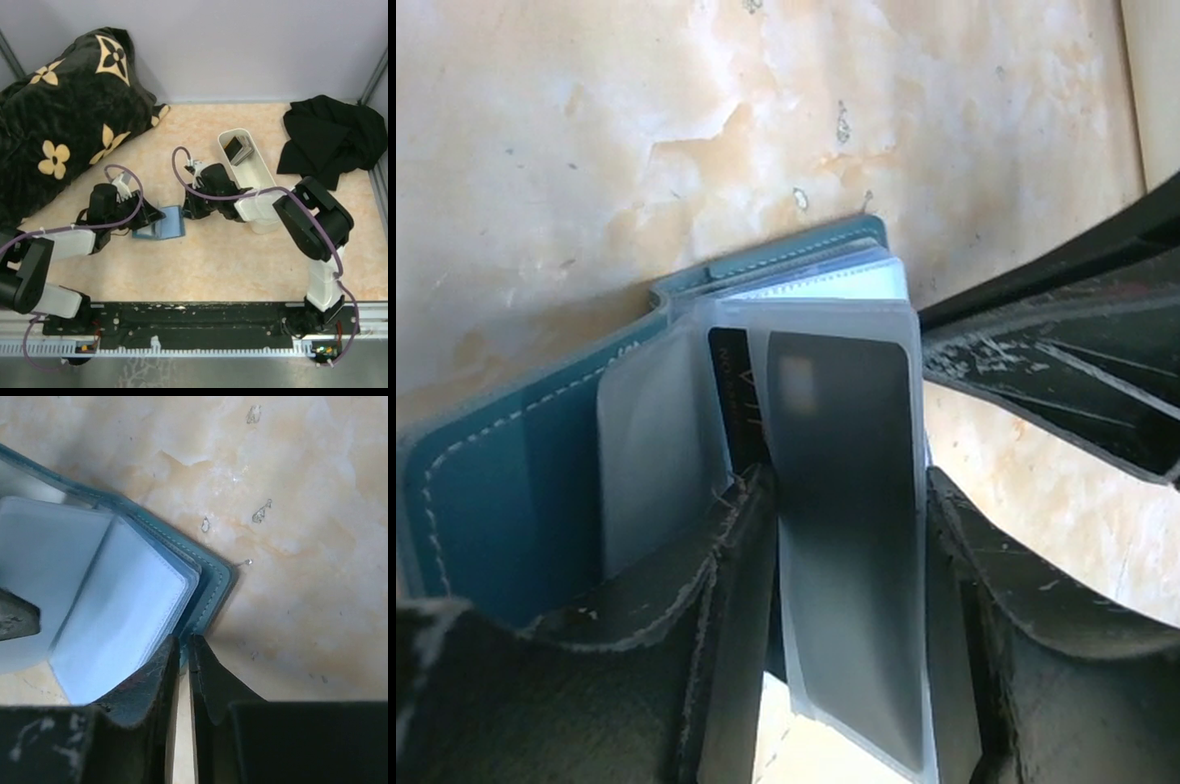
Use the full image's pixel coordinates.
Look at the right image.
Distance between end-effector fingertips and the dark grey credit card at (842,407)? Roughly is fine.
2 centimetres
